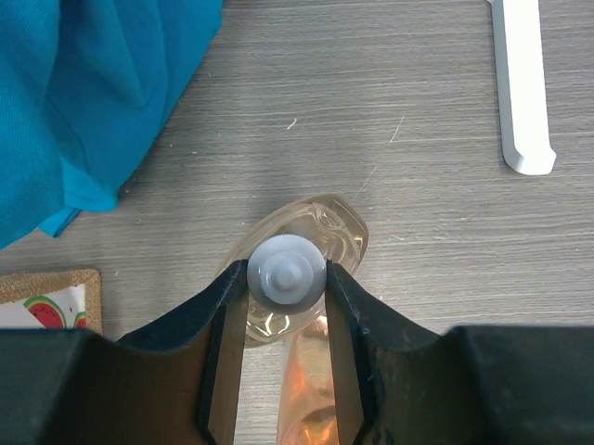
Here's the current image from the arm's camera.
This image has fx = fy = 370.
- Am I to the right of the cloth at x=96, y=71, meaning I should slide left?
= Yes.
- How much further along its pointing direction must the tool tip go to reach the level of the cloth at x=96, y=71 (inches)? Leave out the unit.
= 3.5
